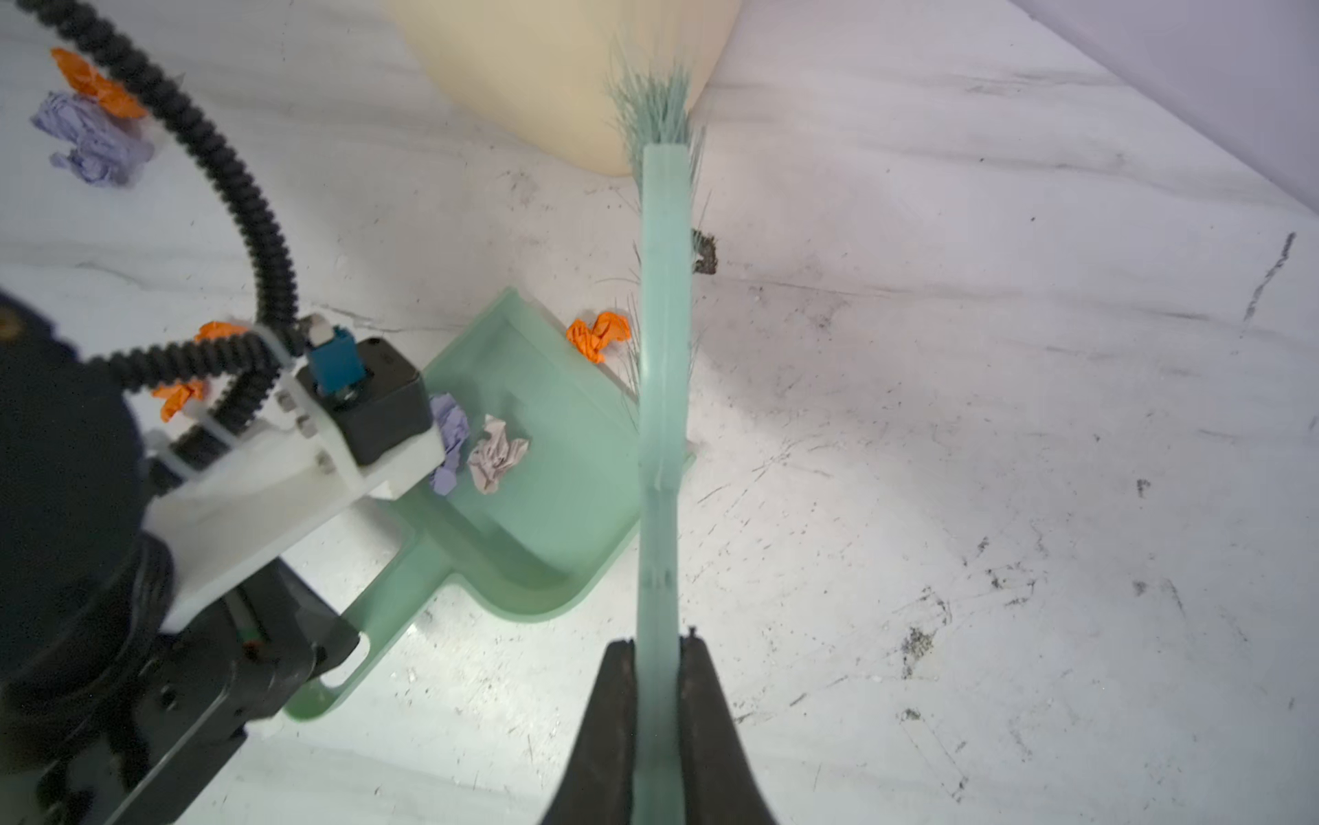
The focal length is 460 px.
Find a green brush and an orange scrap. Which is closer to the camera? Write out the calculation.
Green brush: pixel (661, 322), depth ~ 8.9 cm
Orange scrap: pixel (611, 331), depth ~ 28.2 cm
Depths: 8.9 < 28.2
Closer: green brush
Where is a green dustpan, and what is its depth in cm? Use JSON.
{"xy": [529, 542], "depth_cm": 26.7}
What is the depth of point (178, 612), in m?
0.126
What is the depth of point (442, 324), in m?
0.286
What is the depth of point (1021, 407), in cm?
28.8
